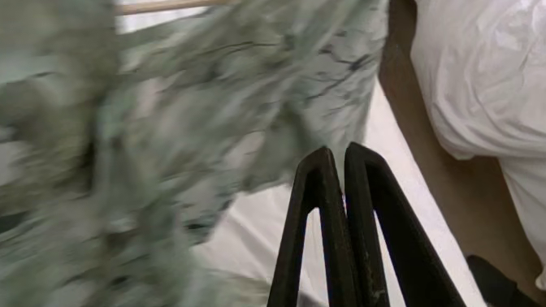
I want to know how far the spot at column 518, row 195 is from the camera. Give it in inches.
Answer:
47.3
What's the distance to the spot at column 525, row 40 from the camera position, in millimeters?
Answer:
1138
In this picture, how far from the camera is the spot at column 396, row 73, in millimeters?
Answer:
1810
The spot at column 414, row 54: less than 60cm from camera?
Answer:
No.
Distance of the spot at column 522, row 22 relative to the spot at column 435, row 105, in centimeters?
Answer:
25.8
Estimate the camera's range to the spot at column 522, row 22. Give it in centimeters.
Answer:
114.4
